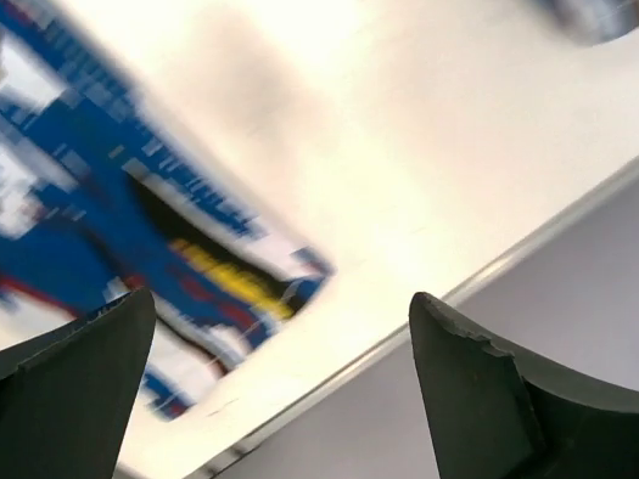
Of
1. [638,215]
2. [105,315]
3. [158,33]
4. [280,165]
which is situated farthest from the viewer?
[638,215]

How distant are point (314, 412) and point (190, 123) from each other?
23.2cm

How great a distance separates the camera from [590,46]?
0.26 m

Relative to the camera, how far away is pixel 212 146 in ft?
0.81

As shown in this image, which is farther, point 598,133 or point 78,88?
point 598,133

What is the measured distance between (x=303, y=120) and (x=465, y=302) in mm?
167

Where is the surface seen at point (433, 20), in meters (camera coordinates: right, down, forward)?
(0.056, -0.108, 0.239)

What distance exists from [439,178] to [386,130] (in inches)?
1.74

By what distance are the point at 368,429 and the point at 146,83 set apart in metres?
0.26

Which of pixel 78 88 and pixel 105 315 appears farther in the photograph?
pixel 78 88

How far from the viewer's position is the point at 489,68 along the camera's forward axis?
254mm

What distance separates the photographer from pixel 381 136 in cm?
26.1

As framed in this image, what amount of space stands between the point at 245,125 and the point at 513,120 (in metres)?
0.15

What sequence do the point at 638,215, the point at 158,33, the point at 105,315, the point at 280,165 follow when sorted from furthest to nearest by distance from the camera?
the point at 638,215 → the point at 280,165 → the point at 158,33 → the point at 105,315

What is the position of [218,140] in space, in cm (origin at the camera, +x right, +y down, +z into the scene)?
(-5.3, -5.1, 24.7)

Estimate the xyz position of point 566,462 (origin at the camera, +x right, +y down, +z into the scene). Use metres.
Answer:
(0.033, 0.030, 0.064)

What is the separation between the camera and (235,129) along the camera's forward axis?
9.67 inches

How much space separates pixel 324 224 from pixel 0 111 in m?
0.17

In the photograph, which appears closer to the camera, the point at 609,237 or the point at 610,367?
the point at 610,367

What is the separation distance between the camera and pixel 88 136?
0.23 meters

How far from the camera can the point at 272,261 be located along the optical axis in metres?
0.28

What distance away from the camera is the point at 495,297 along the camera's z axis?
32.3 cm

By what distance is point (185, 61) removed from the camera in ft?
0.75
